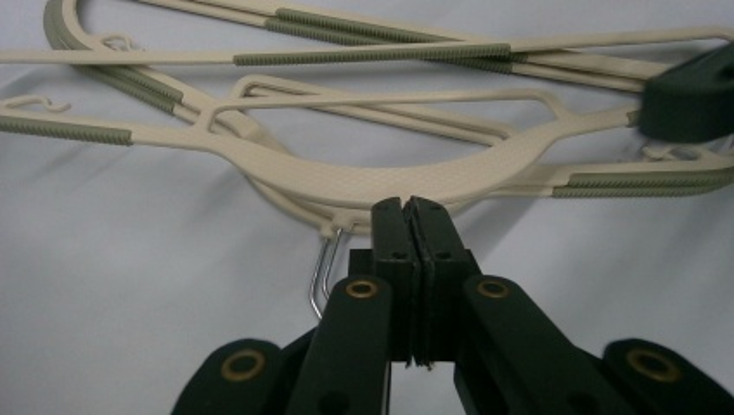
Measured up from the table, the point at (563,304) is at 0.000 m.
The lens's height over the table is 0.166 m.
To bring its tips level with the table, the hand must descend 0.060 m.
